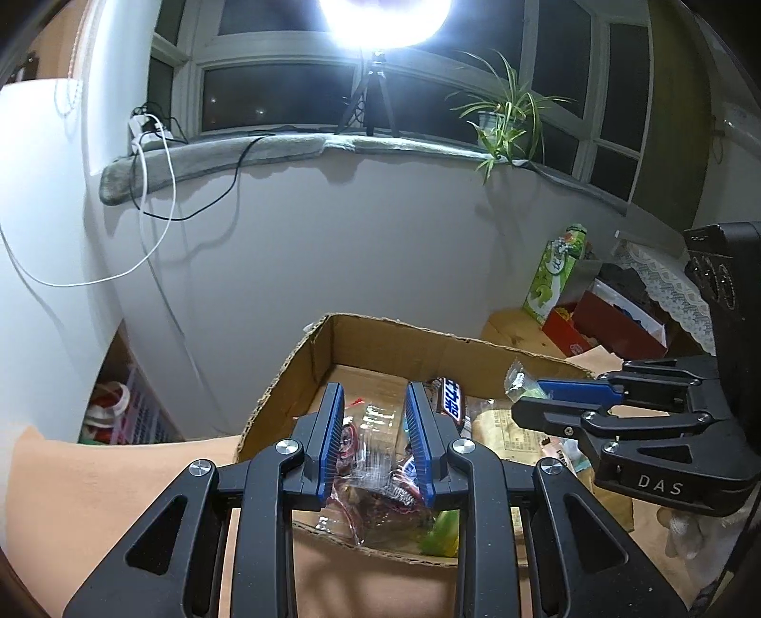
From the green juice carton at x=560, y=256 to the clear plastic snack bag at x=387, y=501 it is 82 cm.
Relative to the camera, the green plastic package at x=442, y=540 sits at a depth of 14 cm.
